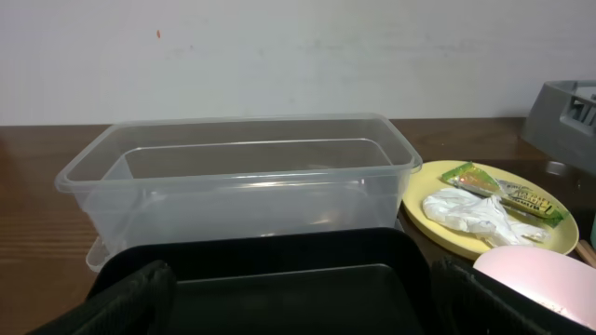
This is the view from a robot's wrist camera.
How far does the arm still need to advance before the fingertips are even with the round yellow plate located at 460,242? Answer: 18.5cm
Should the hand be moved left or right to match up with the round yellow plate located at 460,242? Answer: right
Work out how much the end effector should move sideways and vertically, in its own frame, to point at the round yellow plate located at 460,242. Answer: 17.3cm to the right, 14.2cm down
